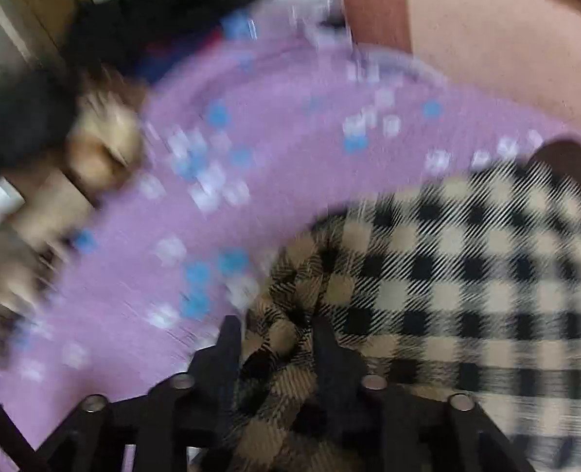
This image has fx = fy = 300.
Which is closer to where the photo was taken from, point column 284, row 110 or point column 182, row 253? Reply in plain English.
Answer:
It's point column 182, row 253.
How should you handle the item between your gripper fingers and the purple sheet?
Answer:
Pinch a fold of it gently and lift slowly, so it doesn't snag or drag the sheet along.
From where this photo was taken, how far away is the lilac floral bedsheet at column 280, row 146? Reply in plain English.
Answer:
It's about 0.265 meters away.
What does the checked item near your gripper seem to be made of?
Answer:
It seems to be made of soft woven fabric.
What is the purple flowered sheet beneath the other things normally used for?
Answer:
It is normally used to cover a bed or another surface.
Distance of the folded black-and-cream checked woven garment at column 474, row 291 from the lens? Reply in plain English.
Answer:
Close to 0.145 meters.
